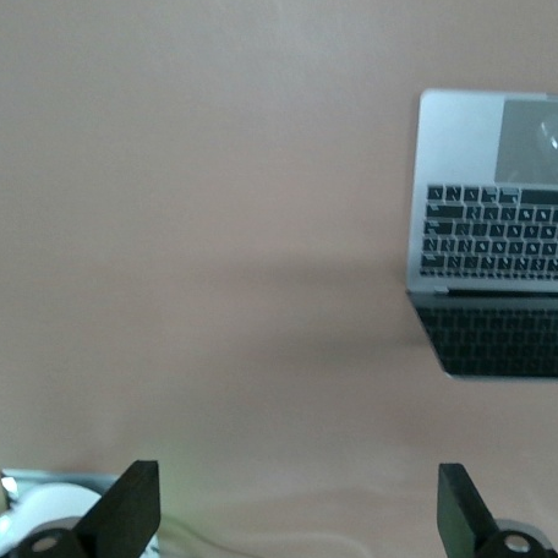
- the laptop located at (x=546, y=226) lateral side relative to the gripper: right
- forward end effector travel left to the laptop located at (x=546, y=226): 35.9 centimetres
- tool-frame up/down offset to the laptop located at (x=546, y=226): up by 10.3 centimetres
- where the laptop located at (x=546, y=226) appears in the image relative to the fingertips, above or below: above
